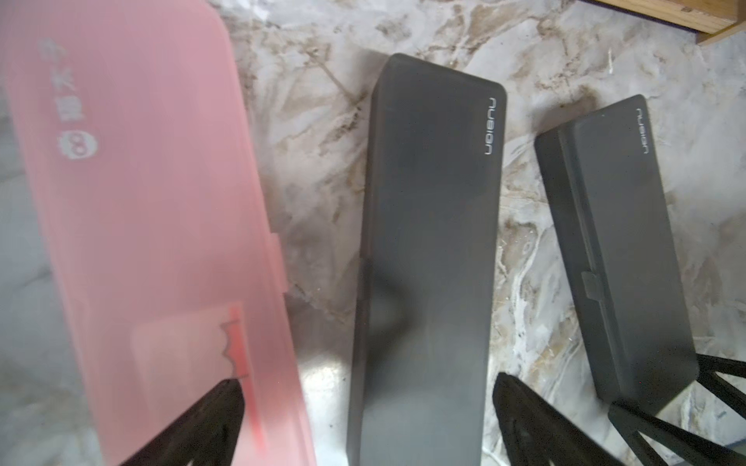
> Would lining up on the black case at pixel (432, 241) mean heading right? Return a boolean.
True
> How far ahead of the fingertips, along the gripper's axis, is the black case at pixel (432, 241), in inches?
2 in
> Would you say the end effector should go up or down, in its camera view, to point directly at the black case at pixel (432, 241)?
Up
